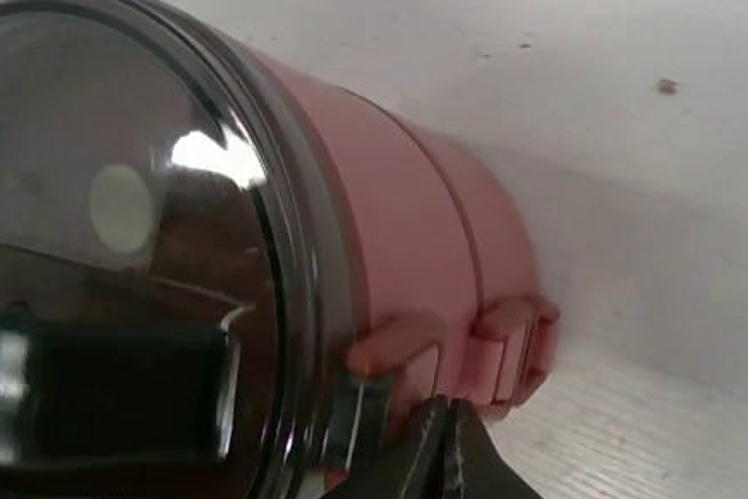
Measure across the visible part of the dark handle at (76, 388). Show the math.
Physical size ≈ 2.3 cm
Edge pixels: (68, 467), (83, 324)
Size in the image = √((83 - 68)² + (467 - 324)²) = 144 px
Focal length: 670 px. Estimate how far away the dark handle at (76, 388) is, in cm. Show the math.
Distance from the camera = focal length × physical size / size in the image = 670 × 2.3 / 144 = 10.7 cm
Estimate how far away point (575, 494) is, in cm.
25.9
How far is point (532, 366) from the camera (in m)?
0.236
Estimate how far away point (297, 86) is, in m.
0.145
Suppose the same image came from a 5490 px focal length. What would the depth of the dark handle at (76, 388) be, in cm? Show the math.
Distance from the camera = focal length × physical size / size in the image = 5490 × 2.3 / 144 = 87.7 cm
